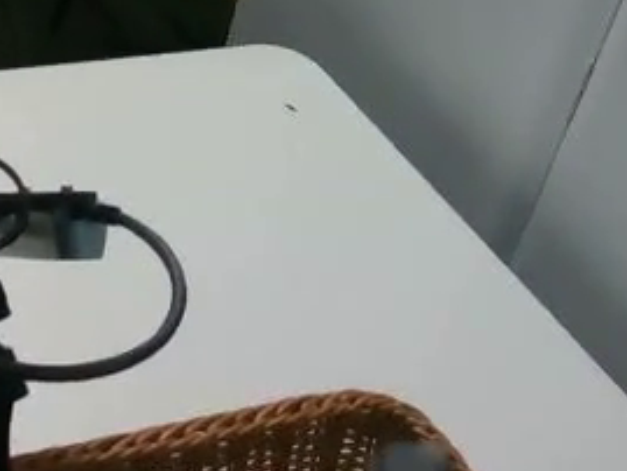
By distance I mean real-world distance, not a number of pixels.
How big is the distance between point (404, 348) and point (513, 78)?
0.767ft

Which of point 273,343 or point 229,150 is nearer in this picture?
point 273,343

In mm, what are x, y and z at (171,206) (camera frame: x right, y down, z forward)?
(-90, -19, 902)

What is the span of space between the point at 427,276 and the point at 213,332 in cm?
16.5

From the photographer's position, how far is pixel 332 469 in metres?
0.720

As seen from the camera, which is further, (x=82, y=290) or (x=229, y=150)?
(x=229, y=150)

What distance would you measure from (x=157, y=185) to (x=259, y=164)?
82 millimetres

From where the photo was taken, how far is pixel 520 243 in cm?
101.1

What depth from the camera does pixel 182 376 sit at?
0.788 meters

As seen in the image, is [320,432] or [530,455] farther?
[530,455]

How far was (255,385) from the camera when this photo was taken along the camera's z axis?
79.7 centimetres

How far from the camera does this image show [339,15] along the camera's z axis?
1148 mm

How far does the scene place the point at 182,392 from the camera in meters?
0.779

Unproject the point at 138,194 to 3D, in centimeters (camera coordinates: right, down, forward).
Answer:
(-11.1, -2.6, 90.2)

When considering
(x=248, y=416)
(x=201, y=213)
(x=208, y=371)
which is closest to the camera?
(x=248, y=416)

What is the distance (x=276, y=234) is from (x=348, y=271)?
53 mm

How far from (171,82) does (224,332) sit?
10.07 inches

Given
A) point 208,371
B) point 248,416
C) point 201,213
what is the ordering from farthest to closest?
point 201,213 → point 208,371 → point 248,416

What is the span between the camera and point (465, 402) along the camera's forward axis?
833mm

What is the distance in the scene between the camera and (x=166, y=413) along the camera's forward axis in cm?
76.3

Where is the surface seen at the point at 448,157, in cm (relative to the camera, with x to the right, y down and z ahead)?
(10.1, -5.9, 105.9)

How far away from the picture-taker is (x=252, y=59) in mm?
1066

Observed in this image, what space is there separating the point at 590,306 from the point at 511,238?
0.290 ft
